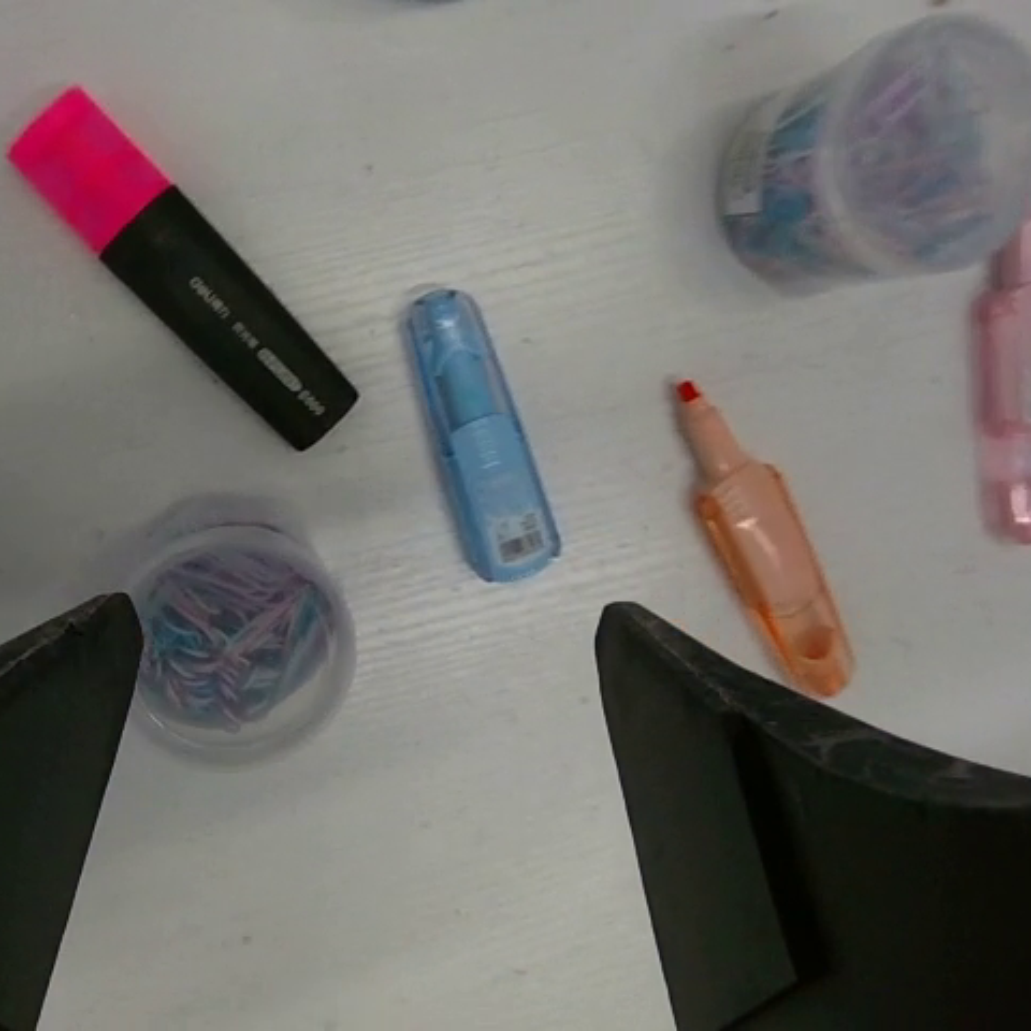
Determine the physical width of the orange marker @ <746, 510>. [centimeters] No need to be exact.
roughly 3 cm

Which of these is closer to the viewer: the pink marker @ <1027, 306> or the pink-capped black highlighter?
the pink-capped black highlighter

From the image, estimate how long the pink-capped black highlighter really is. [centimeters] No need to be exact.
roughly 10 cm

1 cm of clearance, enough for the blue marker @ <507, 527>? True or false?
false

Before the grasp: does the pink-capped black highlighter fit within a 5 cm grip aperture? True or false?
true

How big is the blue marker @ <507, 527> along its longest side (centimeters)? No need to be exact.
roughly 8 cm

